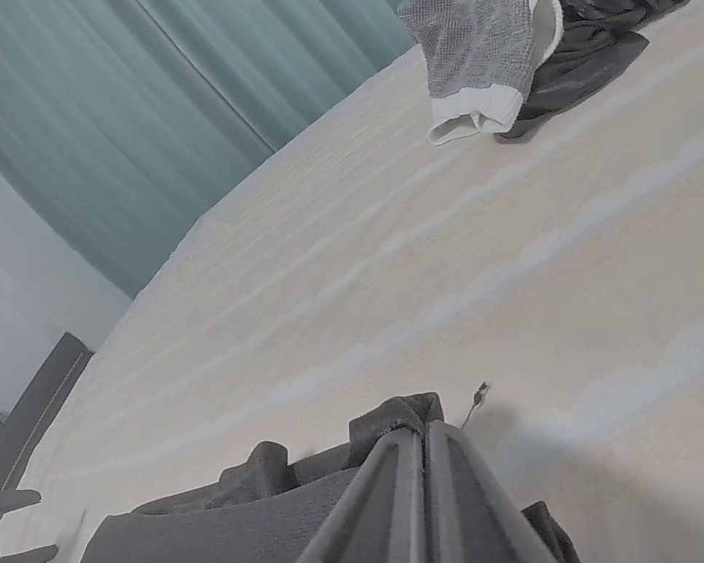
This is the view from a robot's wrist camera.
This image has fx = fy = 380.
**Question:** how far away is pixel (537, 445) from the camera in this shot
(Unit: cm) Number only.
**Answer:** 10.2

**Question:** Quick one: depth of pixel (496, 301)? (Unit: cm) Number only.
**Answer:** 15.2

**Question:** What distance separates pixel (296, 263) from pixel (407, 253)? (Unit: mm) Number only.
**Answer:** 151

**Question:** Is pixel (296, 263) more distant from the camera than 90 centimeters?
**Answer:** no

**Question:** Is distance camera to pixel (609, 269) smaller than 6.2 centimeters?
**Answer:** no

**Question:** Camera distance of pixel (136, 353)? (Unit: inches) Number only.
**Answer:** 24.5

